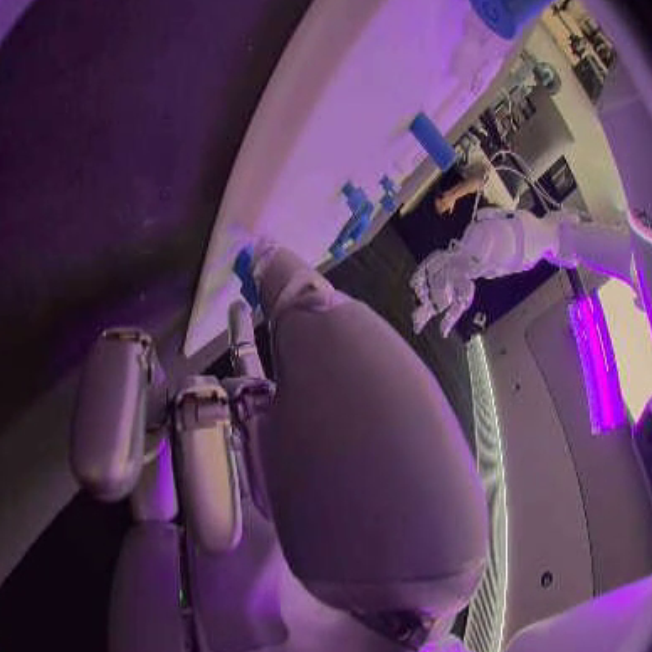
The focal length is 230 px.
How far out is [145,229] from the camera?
0.06 m

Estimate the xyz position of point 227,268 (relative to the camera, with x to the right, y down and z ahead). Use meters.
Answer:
(-0.057, -0.028, 0.124)

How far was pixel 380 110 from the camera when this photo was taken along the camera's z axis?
95 mm

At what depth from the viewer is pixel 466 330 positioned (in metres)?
2.63

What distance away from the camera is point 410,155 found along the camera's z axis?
0.24 meters

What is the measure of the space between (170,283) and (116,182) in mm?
59

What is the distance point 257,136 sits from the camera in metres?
0.07

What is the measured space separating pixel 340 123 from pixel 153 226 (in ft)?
0.27

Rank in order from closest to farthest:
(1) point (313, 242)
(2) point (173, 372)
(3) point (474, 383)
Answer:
1. (2) point (173, 372)
2. (1) point (313, 242)
3. (3) point (474, 383)

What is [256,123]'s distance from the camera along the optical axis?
69mm

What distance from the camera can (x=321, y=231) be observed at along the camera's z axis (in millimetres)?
205

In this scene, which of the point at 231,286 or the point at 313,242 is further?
the point at 313,242

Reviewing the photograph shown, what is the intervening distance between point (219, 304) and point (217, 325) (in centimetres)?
3.1

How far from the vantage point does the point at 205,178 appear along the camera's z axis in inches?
2.91

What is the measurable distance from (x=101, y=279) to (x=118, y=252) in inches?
0.43

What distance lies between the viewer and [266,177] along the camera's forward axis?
0.08 m

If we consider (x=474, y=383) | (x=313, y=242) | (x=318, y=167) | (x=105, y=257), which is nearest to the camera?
(x=105, y=257)

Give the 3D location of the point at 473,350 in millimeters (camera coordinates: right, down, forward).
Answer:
(1781, 196, 2429)

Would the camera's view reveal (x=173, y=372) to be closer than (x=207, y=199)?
No

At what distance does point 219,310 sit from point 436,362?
174.6cm

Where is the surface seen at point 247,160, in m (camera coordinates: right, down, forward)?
(-0.029, -0.054, 0.078)

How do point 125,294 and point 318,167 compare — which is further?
point 318,167

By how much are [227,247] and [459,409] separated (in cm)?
189.3
